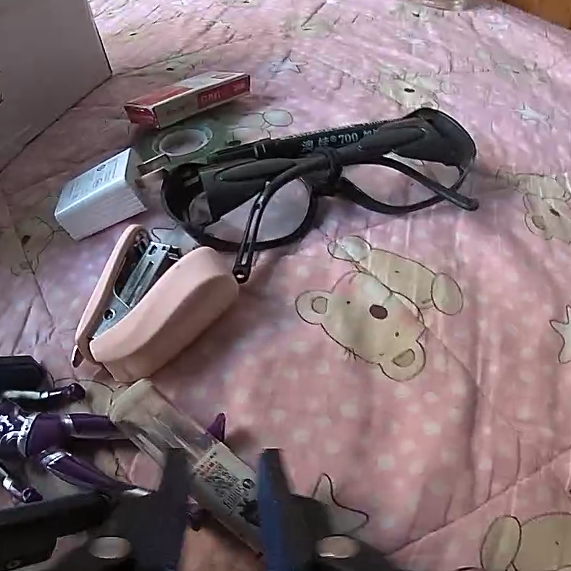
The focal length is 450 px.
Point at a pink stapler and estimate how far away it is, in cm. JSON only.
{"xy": [154, 298], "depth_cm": 15.3}
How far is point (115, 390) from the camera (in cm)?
16.1
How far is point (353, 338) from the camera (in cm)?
15.7
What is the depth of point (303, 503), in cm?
9.8
